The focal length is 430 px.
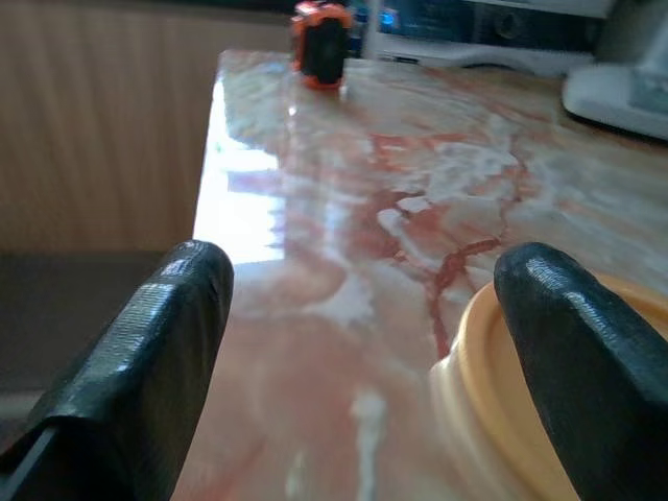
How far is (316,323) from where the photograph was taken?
0.764 ft

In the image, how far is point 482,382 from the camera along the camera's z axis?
144 mm

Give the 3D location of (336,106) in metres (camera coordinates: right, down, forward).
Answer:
(-0.002, -0.173, 0.508)

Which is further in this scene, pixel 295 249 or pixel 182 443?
pixel 295 249

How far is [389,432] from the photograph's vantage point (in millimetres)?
188

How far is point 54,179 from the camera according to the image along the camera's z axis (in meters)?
0.996

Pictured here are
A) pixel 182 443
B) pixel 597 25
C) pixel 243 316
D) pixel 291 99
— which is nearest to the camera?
pixel 182 443

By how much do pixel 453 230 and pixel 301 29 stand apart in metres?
0.352

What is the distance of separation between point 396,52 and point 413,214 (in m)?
0.675

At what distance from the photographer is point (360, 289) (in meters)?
0.258

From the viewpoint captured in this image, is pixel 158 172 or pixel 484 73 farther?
pixel 158 172

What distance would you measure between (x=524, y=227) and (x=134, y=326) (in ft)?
1.089

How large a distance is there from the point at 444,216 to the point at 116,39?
86.2cm

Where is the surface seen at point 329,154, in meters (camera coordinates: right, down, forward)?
(-0.009, -0.091, 0.402)

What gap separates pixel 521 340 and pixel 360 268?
0.187m

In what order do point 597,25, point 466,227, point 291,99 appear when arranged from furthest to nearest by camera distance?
point 597,25 → point 291,99 → point 466,227

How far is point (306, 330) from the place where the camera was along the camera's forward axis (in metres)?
0.228

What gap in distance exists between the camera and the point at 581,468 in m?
0.069

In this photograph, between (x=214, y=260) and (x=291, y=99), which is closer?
(x=214, y=260)

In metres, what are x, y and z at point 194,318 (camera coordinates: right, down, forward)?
(-0.026, 0.013, 0.077)

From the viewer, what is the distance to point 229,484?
0.162m

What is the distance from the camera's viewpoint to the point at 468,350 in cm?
15.5
